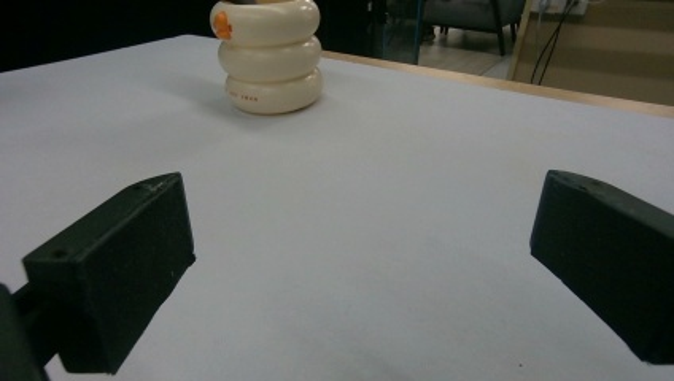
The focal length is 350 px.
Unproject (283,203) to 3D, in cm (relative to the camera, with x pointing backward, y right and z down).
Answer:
(-22.8, -3.5, 0.9)

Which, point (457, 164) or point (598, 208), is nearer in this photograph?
point (598, 208)

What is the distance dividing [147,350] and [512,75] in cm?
160.0

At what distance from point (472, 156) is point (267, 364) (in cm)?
21.1

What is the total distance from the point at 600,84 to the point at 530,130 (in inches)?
50.06

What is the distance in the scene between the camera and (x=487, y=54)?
3052 mm

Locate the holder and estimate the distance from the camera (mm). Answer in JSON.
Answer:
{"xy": [271, 56], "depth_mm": 311}

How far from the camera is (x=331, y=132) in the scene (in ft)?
1.02

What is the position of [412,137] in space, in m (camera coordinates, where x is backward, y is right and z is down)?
(-0.299, 0.066, -0.046)

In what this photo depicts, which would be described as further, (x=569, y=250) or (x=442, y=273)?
(x=442, y=273)

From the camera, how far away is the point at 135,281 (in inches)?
2.61

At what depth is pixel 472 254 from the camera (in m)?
0.19

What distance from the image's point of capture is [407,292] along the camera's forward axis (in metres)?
0.17

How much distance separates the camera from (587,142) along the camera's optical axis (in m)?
0.28

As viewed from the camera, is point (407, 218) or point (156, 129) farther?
point (156, 129)

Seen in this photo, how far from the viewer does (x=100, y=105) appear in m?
0.38

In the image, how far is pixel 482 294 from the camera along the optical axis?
0.17 m

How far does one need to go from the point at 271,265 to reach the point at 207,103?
25.9 cm
